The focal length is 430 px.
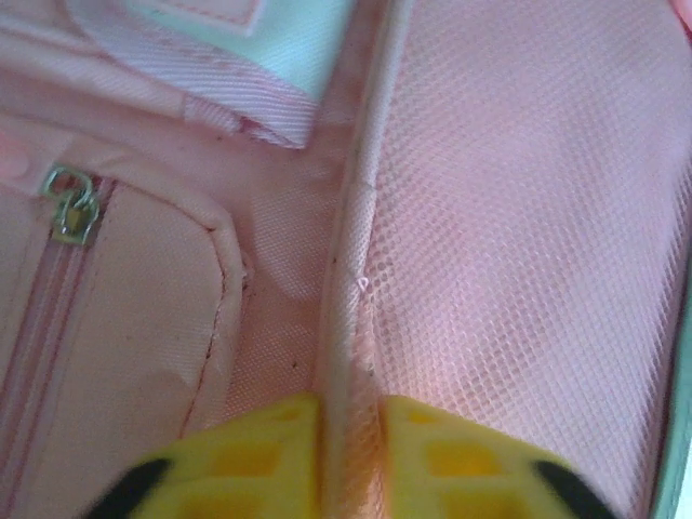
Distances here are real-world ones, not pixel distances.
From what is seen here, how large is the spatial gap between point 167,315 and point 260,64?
2.78 inches

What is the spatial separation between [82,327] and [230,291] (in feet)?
0.129

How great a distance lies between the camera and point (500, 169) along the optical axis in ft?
0.389

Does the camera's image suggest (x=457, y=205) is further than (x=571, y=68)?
No

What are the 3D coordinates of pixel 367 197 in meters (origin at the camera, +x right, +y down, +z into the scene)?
(0.005, -0.015, 0.101)

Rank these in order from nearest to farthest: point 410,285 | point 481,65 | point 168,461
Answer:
point 168,461 < point 410,285 < point 481,65

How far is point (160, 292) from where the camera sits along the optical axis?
0.380ft

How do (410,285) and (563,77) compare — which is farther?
(563,77)

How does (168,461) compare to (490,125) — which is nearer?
(168,461)

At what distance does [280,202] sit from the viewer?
0.119 meters

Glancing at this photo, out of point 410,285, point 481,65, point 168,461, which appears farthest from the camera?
point 481,65

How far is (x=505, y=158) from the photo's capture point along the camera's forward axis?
120 millimetres

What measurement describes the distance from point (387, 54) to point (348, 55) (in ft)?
0.042

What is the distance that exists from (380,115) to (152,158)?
0.063 m

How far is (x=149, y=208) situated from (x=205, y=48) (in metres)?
0.044

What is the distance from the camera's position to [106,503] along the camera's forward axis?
57mm

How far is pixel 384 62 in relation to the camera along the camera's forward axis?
0.372 feet

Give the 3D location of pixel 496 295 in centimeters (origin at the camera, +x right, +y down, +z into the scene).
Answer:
(4.1, 0.9, 11.4)

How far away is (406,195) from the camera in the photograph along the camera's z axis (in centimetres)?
10.6

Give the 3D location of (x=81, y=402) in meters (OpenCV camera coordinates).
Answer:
(-0.067, 0.036, 0.108)

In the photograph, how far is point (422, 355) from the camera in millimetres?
103

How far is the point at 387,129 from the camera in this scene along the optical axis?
0.108 meters

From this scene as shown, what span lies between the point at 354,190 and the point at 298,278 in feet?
0.093
